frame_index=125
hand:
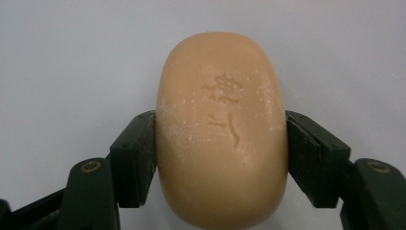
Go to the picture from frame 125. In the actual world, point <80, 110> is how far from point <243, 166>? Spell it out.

Four inches.

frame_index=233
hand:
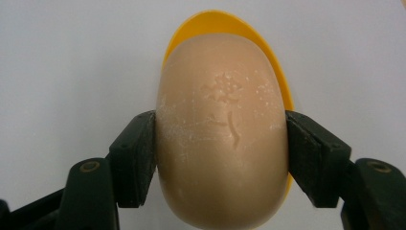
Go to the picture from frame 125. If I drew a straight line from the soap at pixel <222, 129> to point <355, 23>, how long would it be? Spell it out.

Six inches.

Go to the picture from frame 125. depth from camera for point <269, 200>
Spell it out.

Three inches.

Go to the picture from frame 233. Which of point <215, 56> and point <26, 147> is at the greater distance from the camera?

Point <26, 147>.

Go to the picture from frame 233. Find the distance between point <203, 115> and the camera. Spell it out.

Three inches.

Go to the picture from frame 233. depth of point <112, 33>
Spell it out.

Seven inches.

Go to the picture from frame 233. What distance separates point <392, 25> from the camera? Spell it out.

Eight inches.

